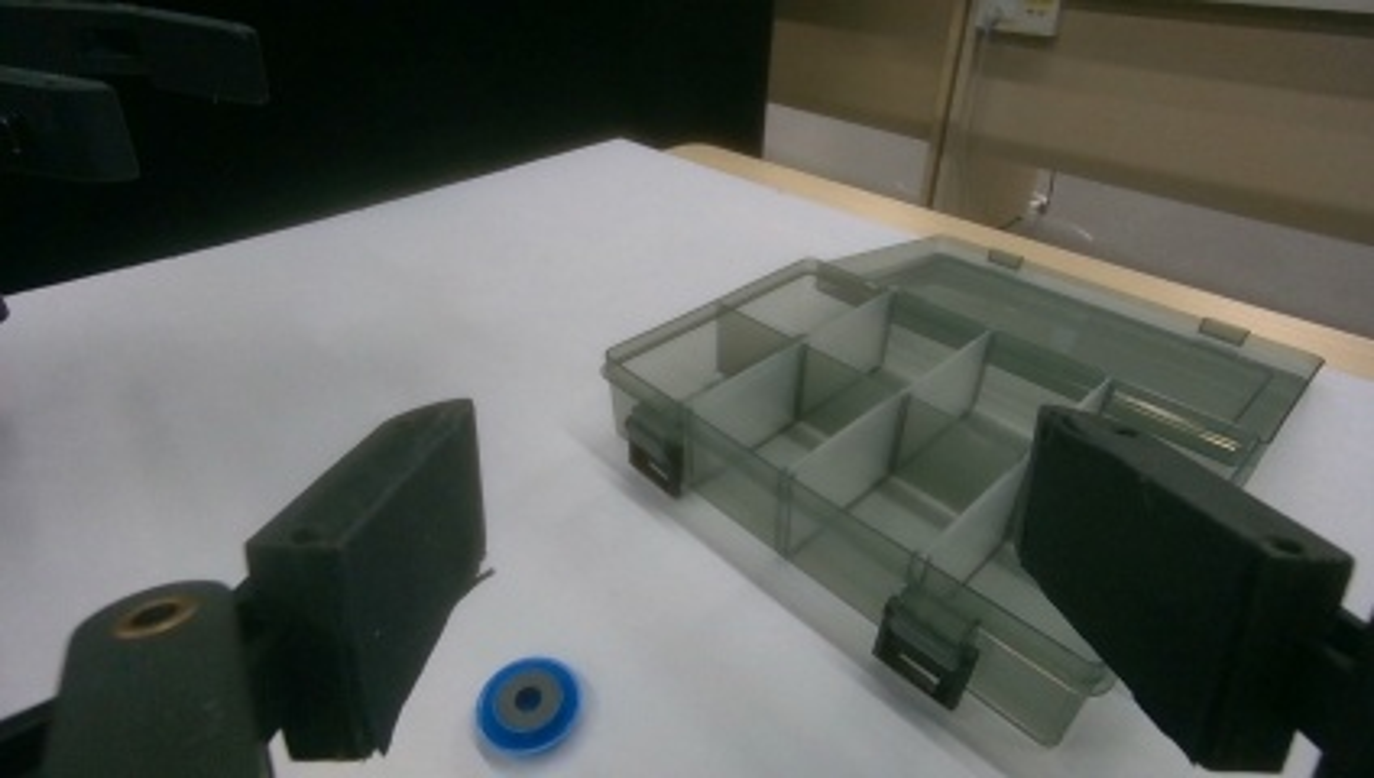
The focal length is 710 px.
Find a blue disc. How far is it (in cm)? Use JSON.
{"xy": [533, 698], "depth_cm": 20.2}
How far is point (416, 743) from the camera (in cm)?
19.3
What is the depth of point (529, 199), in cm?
53.7
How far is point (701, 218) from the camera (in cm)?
50.2
